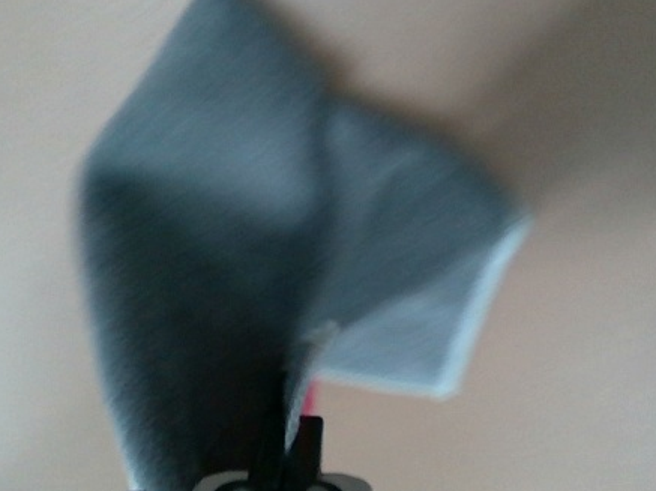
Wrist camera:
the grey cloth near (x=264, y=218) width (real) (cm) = 15.3
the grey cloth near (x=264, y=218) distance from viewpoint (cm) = 19.6
